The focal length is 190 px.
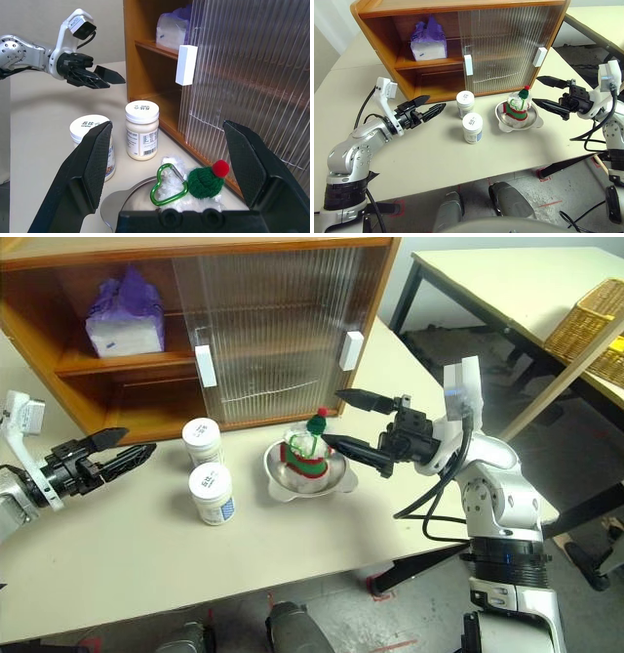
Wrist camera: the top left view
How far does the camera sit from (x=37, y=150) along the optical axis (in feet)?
1.127

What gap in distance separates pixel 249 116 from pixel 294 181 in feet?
0.606

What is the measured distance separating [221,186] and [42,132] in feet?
1.157

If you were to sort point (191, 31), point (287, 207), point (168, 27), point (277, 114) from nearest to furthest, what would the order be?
1. point (287, 207)
2. point (277, 114)
3. point (191, 31)
4. point (168, 27)

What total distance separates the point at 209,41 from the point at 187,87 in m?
0.079

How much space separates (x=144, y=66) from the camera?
442mm

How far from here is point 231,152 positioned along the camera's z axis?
3.91 inches

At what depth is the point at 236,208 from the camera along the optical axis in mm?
253

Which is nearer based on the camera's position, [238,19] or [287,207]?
[287,207]

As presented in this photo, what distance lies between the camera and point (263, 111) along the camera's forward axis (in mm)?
220

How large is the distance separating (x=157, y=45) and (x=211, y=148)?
213 millimetres

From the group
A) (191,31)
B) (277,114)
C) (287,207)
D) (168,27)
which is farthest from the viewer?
(168,27)

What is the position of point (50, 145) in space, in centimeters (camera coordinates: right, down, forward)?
(-18.9, 5.5, 35.4)

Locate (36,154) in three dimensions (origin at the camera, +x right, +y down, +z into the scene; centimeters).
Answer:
(-20.3, 6.7, 33.5)

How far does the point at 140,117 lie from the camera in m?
0.296

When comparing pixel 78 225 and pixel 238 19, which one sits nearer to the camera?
pixel 78 225

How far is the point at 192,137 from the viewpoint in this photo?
12.82 inches

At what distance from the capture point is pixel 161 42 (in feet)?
1.212

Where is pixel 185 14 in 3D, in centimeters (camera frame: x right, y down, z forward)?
(5.3, -16.7, 31.7)

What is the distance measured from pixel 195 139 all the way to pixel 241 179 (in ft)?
0.779

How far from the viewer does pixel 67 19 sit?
34.5 cm

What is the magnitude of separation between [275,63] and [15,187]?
367 mm

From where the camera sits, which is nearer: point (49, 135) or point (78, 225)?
point (78, 225)
